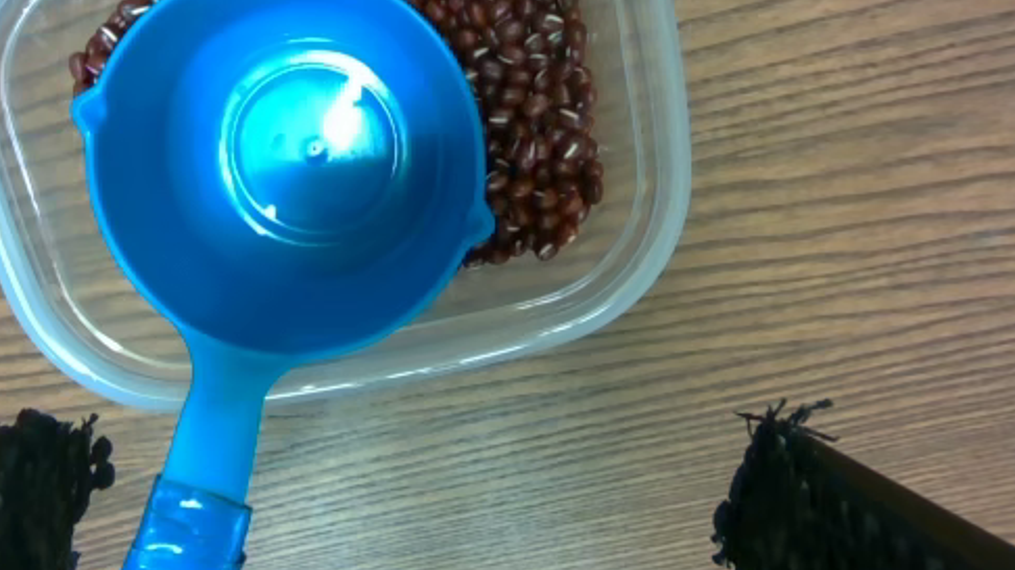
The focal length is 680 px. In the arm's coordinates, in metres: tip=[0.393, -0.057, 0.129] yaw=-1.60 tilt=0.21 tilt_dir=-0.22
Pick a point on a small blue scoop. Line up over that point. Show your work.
Small blue scoop: at (278, 117)
Going straight down, the gripper lands at: (408, 306)
Gap right in the image ≈ -0.034 m
Gap up in the image ≈ 0.037 m
Image right, in the arm's axes = (cos(yaw), sin(yaw)) = (cos(-1.60), sin(-1.60)) = (-0.029, -1.000)
Image up, in the arm's axes = (-sin(yaw), cos(yaw)) = (1.000, -0.029)
Move = gap right · image right + gap up · image up = -0.034 · (-0.029, -1.000) + 0.037 · (1.000, -0.029) = (0.038, 0.033) m
Target = tip + move = (0.393, -0.057) + (0.038, 0.033) = (0.431, -0.024) m
Length of the move = √(0.038² + 0.033²) = 0.050 m
Lined up to begin with (within 0.02 m)? 0.050 ≥ 0.02, so no
